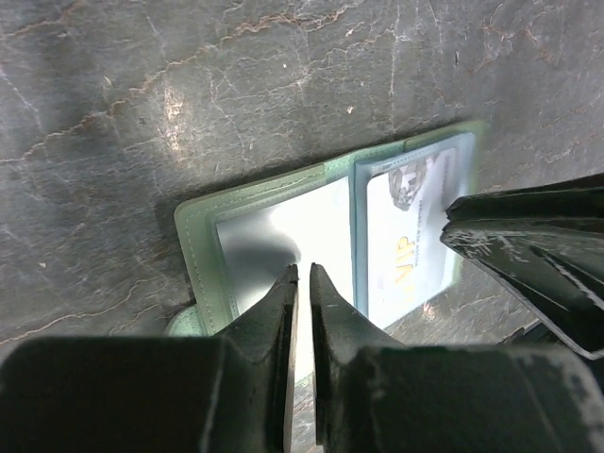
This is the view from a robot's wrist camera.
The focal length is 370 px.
Input: I'd like the distance from the camera to the surface at (376, 321).
a. 5 cm
b. 20 cm
c. 13 cm
d. 8 cm
Output: b. 20 cm
Input: The surface at (275, 28) is how far from the surface at (211, 172)?
a. 1 cm
b. 2 cm
c. 5 cm
d. 3 cm
Output: c. 5 cm
Input: How far back from the lens is the surface at (275, 28)?
a. 49 cm
b. 24 cm
c. 12 cm
Output: c. 12 cm
Input: How far is the surface at (464, 33) to the surface at (389, 155)?
a. 12 cm
b. 7 cm
Output: b. 7 cm
Input: Can you tell how far the surface at (389, 155) is from the camera?
a. 30 cm
b. 9 cm
c. 17 cm
Output: c. 17 cm
Input: Tell me the distance between the camera and the surface at (464, 33).
a. 17 cm
b. 8 cm
Output: a. 17 cm
Input: How far from the camera would you say the surface at (291, 163) is?
a. 22 cm
b. 14 cm
Output: b. 14 cm
